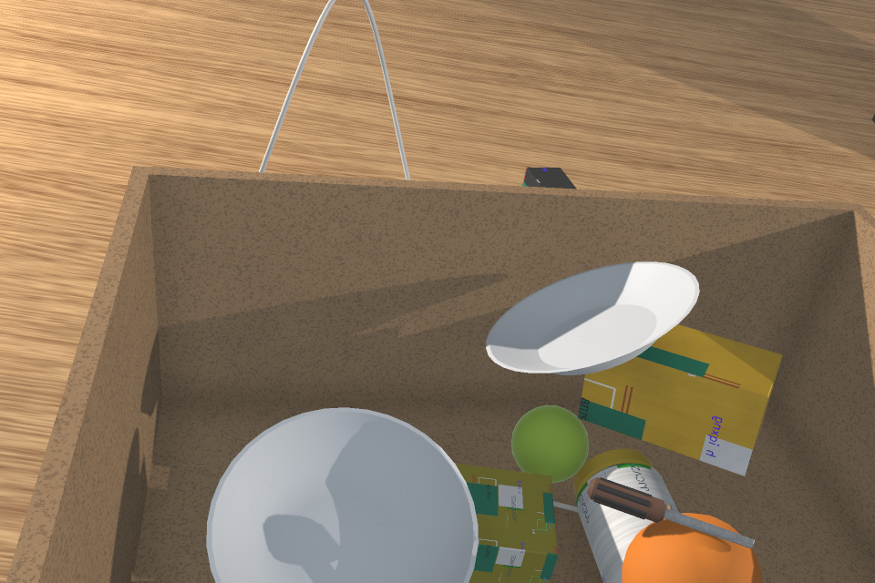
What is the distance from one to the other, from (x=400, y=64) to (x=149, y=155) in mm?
558

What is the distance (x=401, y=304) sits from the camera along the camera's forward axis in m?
0.712

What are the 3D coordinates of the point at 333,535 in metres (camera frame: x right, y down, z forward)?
(-0.067, 0.156, 0.543)

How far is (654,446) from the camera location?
768 millimetres

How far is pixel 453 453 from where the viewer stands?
0.727 m

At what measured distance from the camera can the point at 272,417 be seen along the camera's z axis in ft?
2.402

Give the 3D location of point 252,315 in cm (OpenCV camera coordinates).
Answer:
(-15.2, 2.0, 69.5)

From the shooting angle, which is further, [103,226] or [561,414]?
[103,226]

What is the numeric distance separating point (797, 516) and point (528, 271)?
31.0cm

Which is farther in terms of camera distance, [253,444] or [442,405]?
[442,405]

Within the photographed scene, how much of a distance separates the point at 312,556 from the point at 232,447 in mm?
191

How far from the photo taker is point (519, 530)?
0.569 m

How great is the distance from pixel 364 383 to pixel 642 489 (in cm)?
26.2

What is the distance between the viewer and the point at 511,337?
65.4cm

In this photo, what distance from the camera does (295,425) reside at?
21.98 inches

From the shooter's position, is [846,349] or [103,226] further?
[103,226]

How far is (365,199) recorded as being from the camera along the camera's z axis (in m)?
0.649
